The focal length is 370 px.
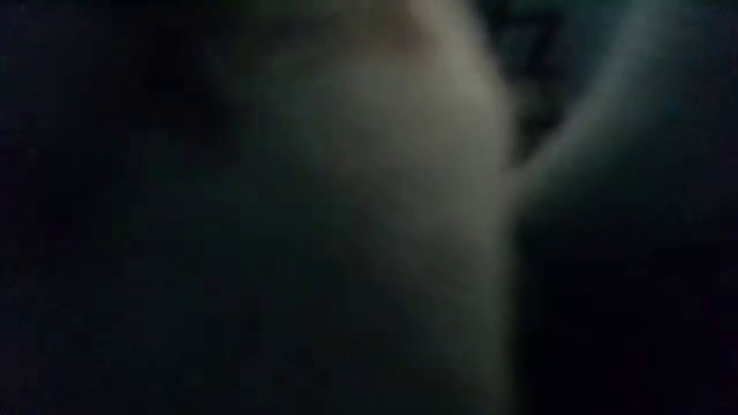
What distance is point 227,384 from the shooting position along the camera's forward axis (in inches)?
1.44

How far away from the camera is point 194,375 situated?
0.119 feet

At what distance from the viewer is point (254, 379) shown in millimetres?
36
